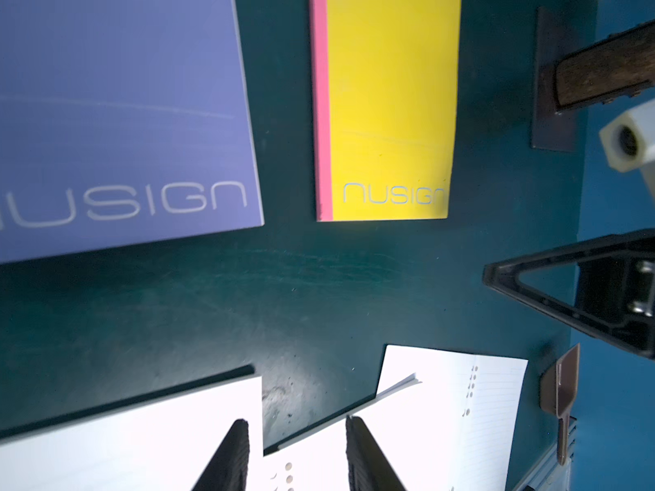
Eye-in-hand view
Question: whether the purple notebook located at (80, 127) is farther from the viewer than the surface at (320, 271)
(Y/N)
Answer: N.

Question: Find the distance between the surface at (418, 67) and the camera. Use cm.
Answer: Relative to the camera, the surface at (418, 67) sits at a depth of 23.1 centimeters.

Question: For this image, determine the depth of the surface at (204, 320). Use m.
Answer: The camera sees the surface at (204, 320) at a depth of 0.148 meters.

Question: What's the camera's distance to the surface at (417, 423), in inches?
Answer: Measured from the camera, the surface at (417, 423) is 10.6 inches away.

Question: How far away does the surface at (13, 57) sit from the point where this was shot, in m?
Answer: The surface at (13, 57) has a depth from the camera of 0.098 meters.

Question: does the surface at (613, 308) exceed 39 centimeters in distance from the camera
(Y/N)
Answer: N.

